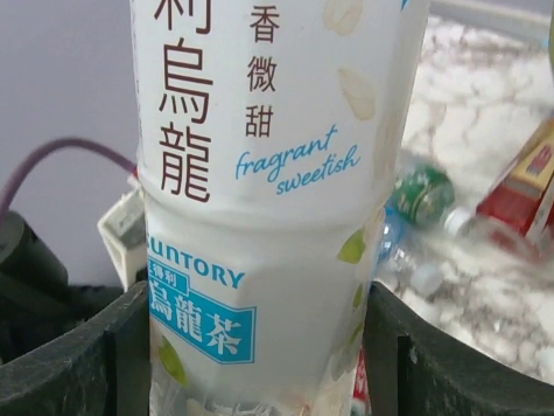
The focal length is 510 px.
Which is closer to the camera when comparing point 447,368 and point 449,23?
point 447,368

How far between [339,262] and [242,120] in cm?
3.6

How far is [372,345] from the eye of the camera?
0.385 feet

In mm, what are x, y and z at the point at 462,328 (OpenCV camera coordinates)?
(182, 119, 488)

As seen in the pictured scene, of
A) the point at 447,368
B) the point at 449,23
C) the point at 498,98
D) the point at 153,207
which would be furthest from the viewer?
the point at 449,23

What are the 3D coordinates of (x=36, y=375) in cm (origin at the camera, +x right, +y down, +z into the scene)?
(-3.9, 2.7, 8.0)

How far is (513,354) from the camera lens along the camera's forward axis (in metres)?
0.454

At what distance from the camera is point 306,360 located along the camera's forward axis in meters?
0.110

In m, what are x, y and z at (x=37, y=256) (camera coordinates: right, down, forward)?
(-0.155, 0.032, 0.327)

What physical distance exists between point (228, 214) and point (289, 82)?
25 millimetres

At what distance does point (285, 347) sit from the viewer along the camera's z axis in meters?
0.107

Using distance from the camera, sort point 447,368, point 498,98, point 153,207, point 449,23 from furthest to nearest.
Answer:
1. point 449,23
2. point 498,98
3. point 153,207
4. point 447,368

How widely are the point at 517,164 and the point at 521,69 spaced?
0.613 ft

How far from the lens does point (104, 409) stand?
9.2 centimetres

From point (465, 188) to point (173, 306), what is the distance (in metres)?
0.511

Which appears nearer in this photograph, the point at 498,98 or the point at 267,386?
the point at 267,386

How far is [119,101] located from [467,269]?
493 millimetres

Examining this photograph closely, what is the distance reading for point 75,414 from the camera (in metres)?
0.079

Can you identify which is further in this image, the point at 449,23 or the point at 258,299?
the point at 449,23

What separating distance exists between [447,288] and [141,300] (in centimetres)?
44.9

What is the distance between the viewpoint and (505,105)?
588mm

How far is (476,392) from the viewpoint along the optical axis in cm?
6.8

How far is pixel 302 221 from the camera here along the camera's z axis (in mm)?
94
